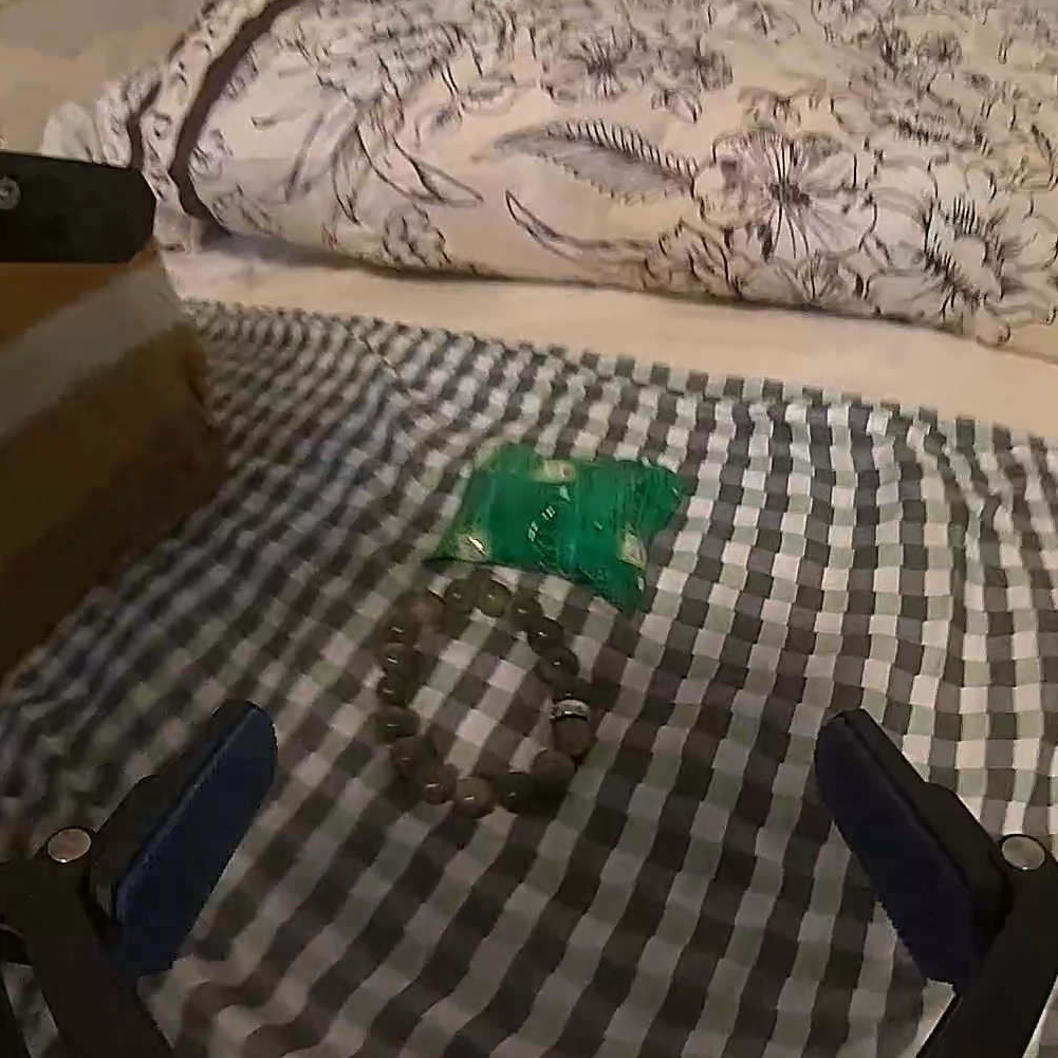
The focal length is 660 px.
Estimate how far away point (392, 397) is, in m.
0.306
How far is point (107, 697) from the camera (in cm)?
19.3
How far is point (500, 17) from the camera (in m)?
0.367
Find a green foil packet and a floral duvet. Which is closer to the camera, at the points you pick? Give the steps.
Green foil packet: at (580, 519), depth ≈ 22.6 cm
Floral duvet: at (727, 118), depth ≈ 32.2 cm
Depths: 22.6 < 32.2
Answer: green foil packet
